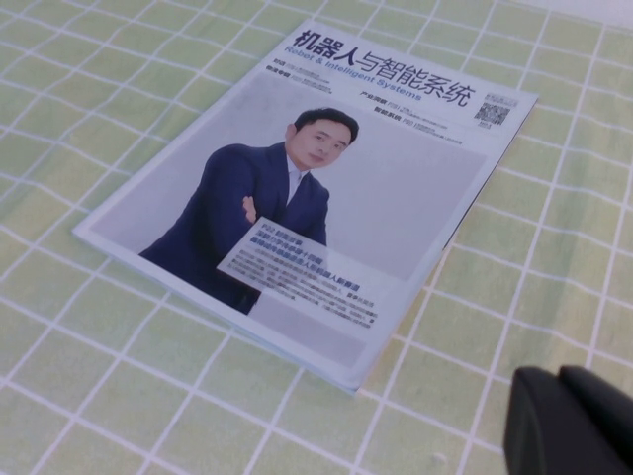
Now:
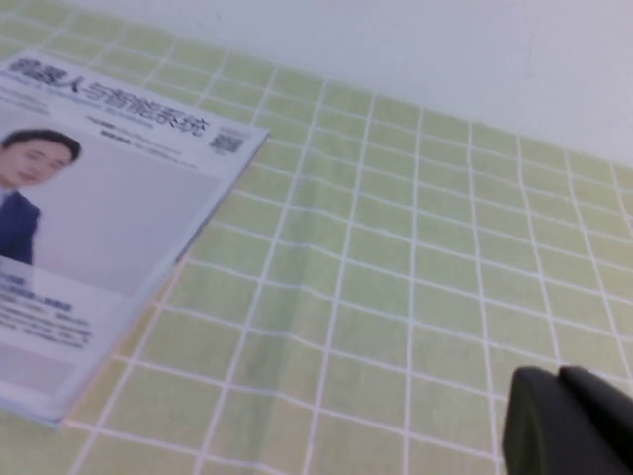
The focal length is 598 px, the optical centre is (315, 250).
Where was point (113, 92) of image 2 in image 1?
[384, 62]
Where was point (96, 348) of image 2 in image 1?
[379, 328]
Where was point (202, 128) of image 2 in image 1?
[467, 96]
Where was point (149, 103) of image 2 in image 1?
[417, 72]
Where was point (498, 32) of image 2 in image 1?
out of view
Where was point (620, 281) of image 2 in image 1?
out of view
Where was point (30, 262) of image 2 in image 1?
[324, 243]
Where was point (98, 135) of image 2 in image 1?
[372, 111]
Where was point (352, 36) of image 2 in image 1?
out of view
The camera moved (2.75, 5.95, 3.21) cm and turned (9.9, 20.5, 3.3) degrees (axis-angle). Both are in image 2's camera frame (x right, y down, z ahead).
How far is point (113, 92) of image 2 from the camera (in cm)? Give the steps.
Same point in image 1: (384, 62)
Lens distortion: small
Without the rotation = (384, 62) rotated by (-9.9, -20.5, -3.3) degrees = (160, 171)
Shift in y = 171 - 92 = 79 px
Pixels from centre = 171 - 250 = -79 px
Depth = (focal length * move down - pixels from centre * move ahead) / shift = (598 * 5.95 - (-79) * 3.21) / 79 = (3558.1 - (-253.59)) / 79 = 3811.69 / 79 = 48.2 cm
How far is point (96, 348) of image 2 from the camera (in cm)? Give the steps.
Same point in image 1: (379, 328)
Lens distortion: small
Without the rotation = (379, 328) rotated by (-9.9, -20.5, -3.3) degrees = (167, 443)
Shift in y = 443 - 348 = 95 px
Pixels from centre = 443 - 250 = 193 px
Depth = (focal length * move down - pixels from centre * move ahead) / shift = (598 * 5.95 - 193 * 3.21) / 95 = (3558.1 - 619.53) / 95 = 2938.57 / 95 = 30.9 cm
